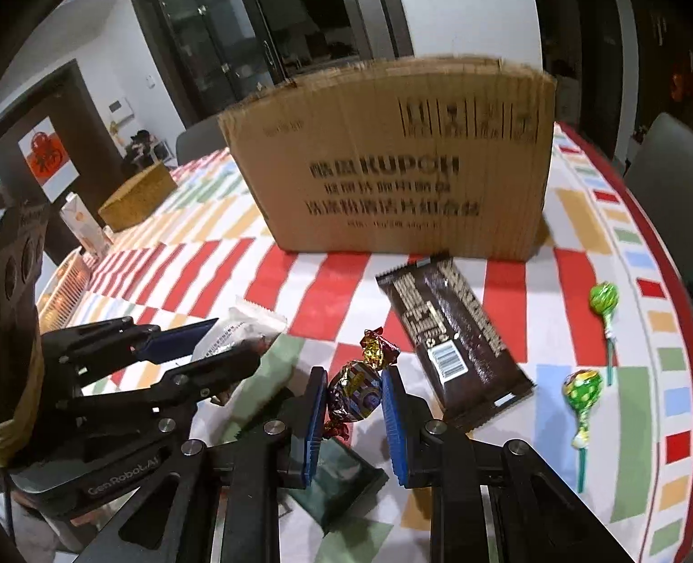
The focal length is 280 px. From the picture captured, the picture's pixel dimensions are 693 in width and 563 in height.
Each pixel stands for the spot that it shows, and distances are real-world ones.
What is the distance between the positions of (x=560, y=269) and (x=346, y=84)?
0.699 ft

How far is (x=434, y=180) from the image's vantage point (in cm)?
16.9

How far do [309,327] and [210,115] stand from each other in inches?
80.75

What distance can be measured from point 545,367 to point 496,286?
2.91 inches

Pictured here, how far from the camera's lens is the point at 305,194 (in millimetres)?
210

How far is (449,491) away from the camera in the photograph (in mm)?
49

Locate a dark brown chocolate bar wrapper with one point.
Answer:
[454, 345]

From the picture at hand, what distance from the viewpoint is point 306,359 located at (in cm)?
19.5

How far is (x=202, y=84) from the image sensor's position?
1357 mm

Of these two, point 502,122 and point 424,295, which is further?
point 424,295

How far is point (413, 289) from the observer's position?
0.194 meters

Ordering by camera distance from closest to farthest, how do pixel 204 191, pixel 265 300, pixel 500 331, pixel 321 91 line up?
1. pixel 321 91
2. pixel 500 331
3. pixel 265 300
4. pixel 204 191

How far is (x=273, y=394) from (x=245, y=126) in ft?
0.634

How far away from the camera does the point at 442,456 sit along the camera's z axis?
0.204 ft

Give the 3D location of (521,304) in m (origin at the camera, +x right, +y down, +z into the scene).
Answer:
(0.129, 0.015, 0.177)

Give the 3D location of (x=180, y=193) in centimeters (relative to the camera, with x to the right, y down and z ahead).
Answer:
(-40.2, -21.9, 57.0)

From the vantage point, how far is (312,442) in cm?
7.5

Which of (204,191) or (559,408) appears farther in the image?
(204,191)

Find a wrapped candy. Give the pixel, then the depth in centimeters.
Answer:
[354,388], 11.1 centimeters
